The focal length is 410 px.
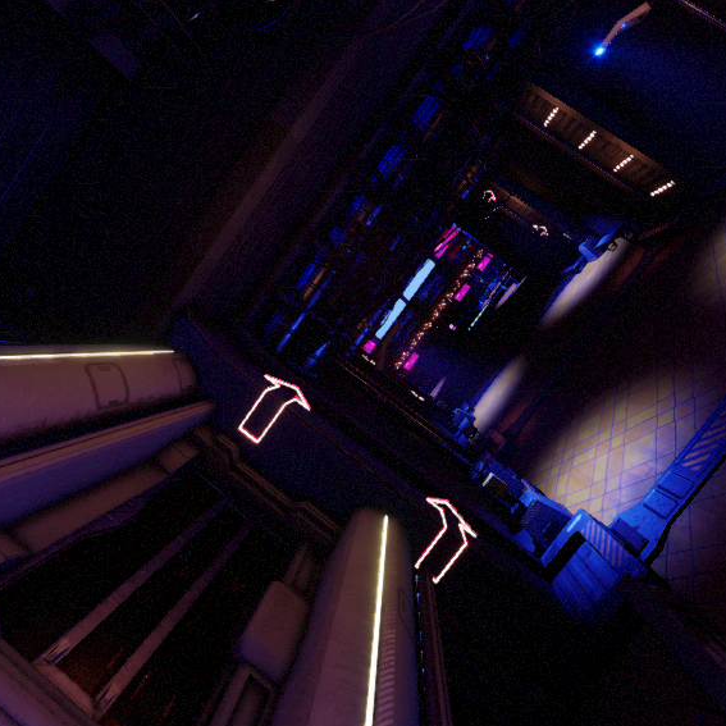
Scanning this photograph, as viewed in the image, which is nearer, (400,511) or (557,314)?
(400,511)

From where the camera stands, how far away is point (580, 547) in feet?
29.0

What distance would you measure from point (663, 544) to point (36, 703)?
874cm

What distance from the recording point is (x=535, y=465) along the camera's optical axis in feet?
43.7

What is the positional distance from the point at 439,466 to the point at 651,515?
6222 millimetres

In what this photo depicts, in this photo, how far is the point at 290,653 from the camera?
4438 mm

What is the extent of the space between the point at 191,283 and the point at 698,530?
9.43 meters

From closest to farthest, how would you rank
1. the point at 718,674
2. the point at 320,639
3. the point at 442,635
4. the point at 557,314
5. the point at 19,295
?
the point at 320,639, the point at 718,674, the point at 442,635, the point at 19,295, the point at 557,314

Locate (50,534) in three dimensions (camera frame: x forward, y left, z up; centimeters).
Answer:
(407, 309, -169)

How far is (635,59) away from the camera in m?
12.4

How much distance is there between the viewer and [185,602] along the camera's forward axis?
4.52 metres

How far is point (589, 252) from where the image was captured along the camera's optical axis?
71.9ft

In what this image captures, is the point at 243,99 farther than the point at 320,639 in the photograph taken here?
Yes

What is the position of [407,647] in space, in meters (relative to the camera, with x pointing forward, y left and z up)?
(4.38, -0.45, -2.93)

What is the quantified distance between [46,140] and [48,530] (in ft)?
21.4

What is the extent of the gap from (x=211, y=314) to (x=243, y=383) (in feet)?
7.21

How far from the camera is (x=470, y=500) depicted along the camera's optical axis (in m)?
12.1

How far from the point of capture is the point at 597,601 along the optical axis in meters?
7.61

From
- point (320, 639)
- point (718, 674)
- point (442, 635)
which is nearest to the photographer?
point (320, 639)

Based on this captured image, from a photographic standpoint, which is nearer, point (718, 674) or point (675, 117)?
point (718, 674)

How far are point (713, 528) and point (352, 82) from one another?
9736 mm

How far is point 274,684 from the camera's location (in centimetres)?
417

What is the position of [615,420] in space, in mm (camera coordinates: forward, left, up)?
(11035, -6642, -1495)
